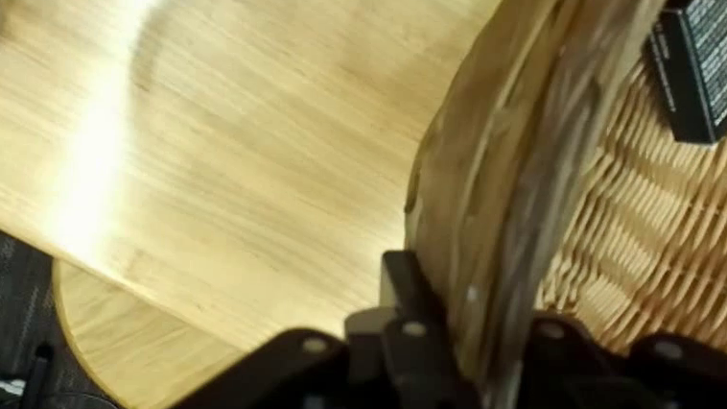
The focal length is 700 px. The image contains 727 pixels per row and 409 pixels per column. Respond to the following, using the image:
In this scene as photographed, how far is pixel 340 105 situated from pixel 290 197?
56 mm

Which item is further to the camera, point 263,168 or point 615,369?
point 263,168

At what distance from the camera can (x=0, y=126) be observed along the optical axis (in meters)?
0.345

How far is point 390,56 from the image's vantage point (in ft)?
1.221

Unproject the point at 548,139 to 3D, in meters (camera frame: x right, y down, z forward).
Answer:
(0.030, -0.011, 0.119)

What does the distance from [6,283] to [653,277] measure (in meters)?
1.303

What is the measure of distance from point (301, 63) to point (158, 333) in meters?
0.436

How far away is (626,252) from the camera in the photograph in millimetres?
275

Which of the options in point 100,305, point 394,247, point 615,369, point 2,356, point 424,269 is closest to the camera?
point 615,369

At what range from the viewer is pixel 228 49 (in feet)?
1.172

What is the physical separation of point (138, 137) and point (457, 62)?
0.171 metres

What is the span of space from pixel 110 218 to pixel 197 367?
15.51 inches

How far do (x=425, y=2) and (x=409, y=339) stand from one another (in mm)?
278

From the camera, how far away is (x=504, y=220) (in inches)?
4.88

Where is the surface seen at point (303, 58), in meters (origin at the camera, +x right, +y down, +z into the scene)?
(-0.031, -0.075, 0.364)

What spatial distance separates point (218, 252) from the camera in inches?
14.79

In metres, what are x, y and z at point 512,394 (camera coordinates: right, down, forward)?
(0.027, 0.035, 0.130)

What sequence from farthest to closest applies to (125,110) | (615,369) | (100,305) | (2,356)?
(2,356)
(100,305)
(125,110)
(615,369)

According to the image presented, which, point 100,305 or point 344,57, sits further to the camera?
point 100,305

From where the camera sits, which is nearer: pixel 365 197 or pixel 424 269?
pixel 424 269

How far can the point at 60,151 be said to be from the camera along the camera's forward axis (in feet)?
1.157

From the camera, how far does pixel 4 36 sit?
1.109ft

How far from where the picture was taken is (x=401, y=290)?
0.150 m
